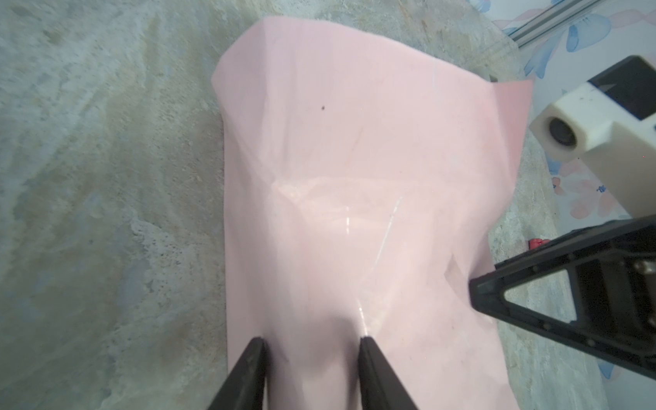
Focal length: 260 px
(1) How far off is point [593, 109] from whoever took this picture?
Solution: roughly 145 mm
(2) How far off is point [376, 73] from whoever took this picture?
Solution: roughly 99 mm
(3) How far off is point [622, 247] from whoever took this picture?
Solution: roughly 131 mm
